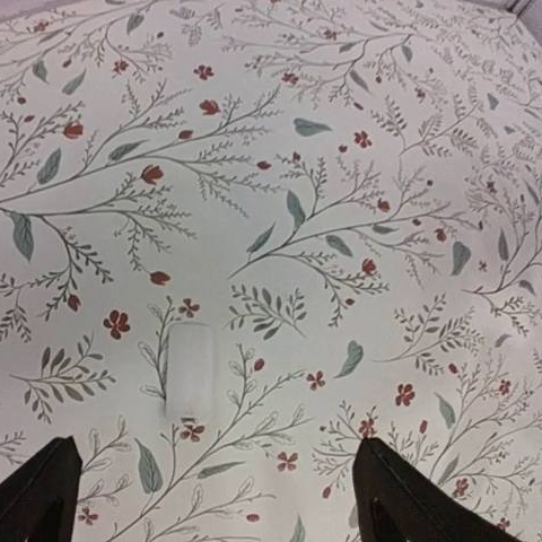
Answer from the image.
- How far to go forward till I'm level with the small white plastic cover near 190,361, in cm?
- It's 12.0 cm.
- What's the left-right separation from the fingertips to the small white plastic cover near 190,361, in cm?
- 1.6 cm to the left, approximately.
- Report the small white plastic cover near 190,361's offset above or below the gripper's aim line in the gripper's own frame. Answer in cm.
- The gripper should go 6.1 cm down.
